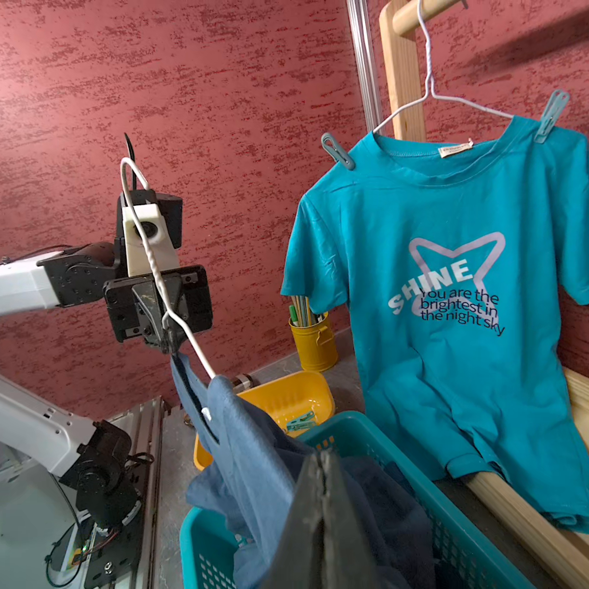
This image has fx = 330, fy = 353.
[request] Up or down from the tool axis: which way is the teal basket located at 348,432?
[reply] Down
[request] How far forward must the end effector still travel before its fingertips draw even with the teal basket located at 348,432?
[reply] 27.8 centimeters
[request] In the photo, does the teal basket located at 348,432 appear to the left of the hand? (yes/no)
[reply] No
